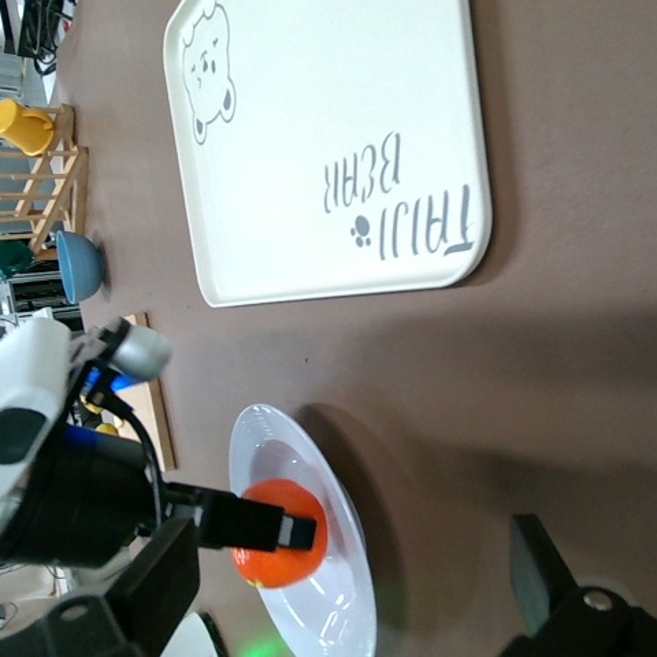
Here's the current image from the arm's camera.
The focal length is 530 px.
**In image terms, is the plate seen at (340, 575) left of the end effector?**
Yes

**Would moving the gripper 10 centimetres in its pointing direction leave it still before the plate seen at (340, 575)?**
Yes

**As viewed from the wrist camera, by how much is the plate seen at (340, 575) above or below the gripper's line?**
Down by 15.2 centimetres

